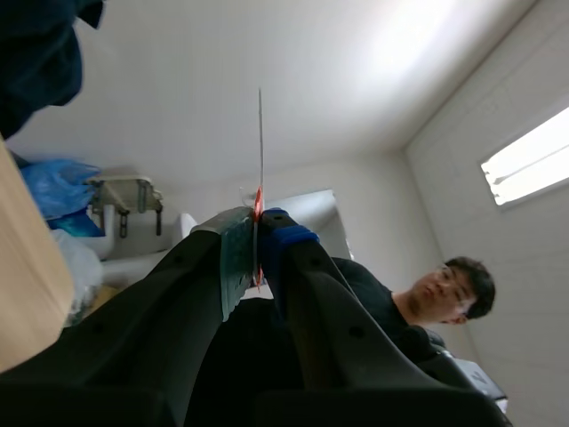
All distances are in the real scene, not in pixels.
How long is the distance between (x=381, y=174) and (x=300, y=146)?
748 millimetres

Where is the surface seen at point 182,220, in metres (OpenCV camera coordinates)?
(-0.690, 0.056, 2.238)

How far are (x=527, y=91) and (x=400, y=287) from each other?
152.6cm

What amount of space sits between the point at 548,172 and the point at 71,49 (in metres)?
1.746

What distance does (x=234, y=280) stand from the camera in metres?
0.110

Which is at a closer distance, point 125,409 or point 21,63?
point 125,409

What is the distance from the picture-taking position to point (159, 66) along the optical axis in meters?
1.347

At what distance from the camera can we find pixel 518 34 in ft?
4.817

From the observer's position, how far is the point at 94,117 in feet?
5.131

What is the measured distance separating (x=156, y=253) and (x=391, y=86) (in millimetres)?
1841

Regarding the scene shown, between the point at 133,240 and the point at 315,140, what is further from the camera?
the point at 133,240

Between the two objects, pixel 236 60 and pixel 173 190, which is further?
pixel 173 190

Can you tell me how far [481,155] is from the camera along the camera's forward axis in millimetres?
1868

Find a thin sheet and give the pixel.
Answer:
(260, 142)

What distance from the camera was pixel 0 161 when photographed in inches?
18.05

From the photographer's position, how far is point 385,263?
2.564 m

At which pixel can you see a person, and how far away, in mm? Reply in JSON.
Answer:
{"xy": [444, 293], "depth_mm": 940}

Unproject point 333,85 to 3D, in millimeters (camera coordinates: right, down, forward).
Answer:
(214, -614, 1697)

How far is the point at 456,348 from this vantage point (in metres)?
2.347
